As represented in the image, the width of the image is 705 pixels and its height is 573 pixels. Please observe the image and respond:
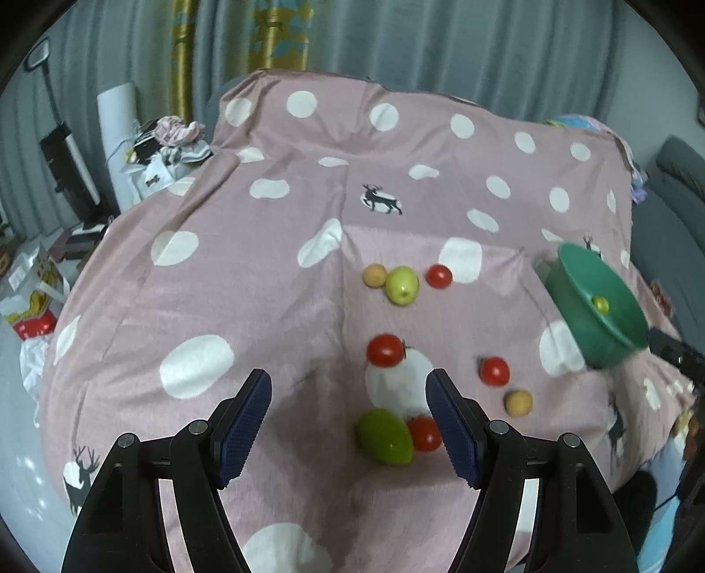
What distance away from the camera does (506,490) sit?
4.6 centimetres

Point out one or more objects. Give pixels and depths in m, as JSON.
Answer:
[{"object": "green apple", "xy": [402, 285], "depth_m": 0.266}, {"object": "small tan fruit", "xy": [518, 402], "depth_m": 0.196}, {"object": "pink spotted cloth", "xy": [265, 273], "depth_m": 0.287}, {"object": "green mango-shaped fruit", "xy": [384, 437], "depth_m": 0.162}, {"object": "red tomato", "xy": [424, 433], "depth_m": 0.172}]

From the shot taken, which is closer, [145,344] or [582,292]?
[145,344]

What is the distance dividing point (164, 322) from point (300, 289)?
5.75 inches

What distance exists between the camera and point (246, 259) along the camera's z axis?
0.298 metres

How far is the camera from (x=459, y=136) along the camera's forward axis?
21.29 inches

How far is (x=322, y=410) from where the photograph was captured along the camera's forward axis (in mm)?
167

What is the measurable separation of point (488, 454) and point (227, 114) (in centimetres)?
68.0

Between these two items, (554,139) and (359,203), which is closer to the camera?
(359,203)

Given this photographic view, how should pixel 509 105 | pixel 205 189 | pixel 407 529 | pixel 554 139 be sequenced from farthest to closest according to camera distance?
pixel 509 105 > pixel 554 139 > pixel 205 189 > pixel 407 529

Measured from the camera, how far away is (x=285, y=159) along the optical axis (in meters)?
0.490

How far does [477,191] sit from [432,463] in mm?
559

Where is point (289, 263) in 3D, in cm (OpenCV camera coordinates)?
(-7.0, -4.2, 30.2)

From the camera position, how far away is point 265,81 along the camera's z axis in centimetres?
44.3

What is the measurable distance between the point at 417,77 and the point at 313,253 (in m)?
0.926

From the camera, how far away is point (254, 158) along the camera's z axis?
1.611 ft

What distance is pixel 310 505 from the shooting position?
126mm

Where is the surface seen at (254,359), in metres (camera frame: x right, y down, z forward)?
(-0.077, 0.047, 0.205)
